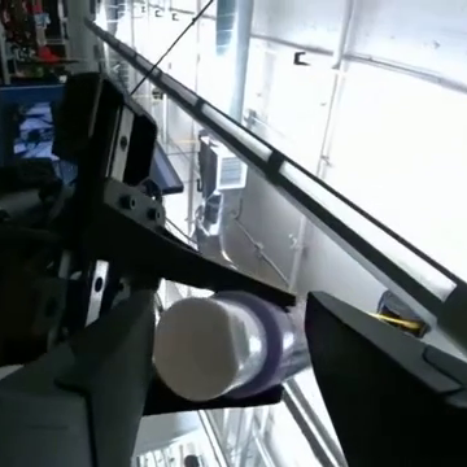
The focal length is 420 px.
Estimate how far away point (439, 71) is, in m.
2.534
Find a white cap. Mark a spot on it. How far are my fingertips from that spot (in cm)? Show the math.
Where the fingertips would meet: at (233, 308), depth ≈ 10.9 cm
White cap: at (210, 349), depth ≈ 11.3 cm
Forward = object depth − fingertip depth = 11.3 − 10.9 = 0.4 cm
Right of the fingertips ≈ -0.6 cm
Down from the fingertips ≈ 1.2 cm
Distance = √(forward² + right² + down²) = √(0.4² + (-0.6)² + 1.2²) = 1.4 cm
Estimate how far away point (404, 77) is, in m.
2.771
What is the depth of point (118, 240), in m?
0.162
